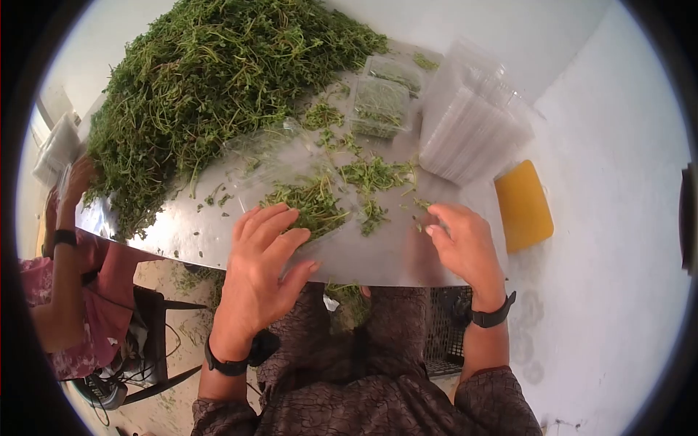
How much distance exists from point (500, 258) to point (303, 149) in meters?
0.386

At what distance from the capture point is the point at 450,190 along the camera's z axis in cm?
39.1

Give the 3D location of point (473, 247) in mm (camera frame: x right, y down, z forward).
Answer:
(134, 34, 232)

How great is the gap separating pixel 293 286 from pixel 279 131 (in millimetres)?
260

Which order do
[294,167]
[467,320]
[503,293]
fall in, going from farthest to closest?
[294,167] > [467,320] > [503,293]

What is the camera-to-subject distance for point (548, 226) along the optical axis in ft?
2.084

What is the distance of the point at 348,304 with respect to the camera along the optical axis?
952 millimetres

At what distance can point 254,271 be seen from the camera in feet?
0.571

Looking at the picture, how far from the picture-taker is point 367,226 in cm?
31.0

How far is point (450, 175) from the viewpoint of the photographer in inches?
13.80

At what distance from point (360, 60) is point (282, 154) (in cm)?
34.4

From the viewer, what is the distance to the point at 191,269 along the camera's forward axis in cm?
70.7

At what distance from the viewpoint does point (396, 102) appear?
1.162 ft

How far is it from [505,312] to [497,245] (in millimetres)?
149

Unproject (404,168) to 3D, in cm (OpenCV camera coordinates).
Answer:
(7.9, -8.5, 36.3)

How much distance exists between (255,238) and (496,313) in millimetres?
289

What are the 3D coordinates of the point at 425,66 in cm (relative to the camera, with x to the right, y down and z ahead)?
(19.8, -43.7, 51.4)

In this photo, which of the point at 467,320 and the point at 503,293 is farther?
the point at 467,320

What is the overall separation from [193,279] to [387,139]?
1038mm

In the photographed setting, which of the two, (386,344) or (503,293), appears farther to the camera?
(386,344)

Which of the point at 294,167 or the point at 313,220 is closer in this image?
the point at 313,220

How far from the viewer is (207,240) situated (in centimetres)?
26.0

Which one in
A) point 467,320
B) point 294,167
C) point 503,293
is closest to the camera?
point 503,293
